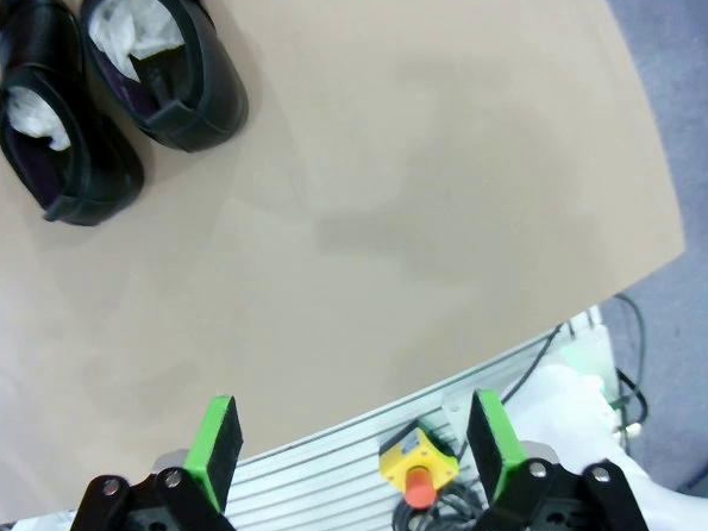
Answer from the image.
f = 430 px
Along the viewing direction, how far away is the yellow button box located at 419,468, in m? That's 0.497 m.
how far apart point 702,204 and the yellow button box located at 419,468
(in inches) Best guess: 57.0 in.
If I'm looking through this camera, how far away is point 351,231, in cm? 34.1 cm from the camera.
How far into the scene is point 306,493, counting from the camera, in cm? About 58.8 cm.
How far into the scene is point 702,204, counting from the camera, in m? 1.186 m.
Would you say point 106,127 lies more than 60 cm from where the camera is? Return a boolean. False
